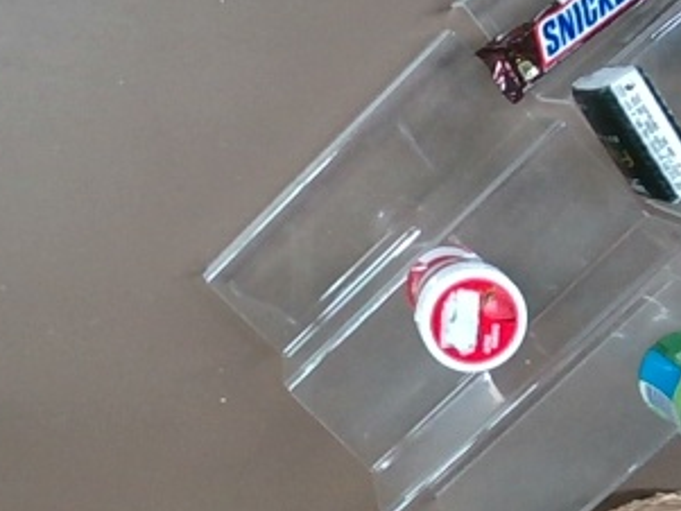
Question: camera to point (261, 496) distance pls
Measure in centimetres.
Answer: The camera is 63.6 cm from point (261, 496).

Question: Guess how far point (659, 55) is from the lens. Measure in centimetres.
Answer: 58.9 cm or so.

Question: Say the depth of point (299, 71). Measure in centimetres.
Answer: Depth: 58.9 cm.

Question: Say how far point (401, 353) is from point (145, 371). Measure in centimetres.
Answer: Roughly 17.8 cm in a straight line.

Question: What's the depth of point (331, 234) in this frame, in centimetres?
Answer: 60.5 cm from the camera.

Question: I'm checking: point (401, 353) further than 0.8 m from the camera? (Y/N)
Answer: N.

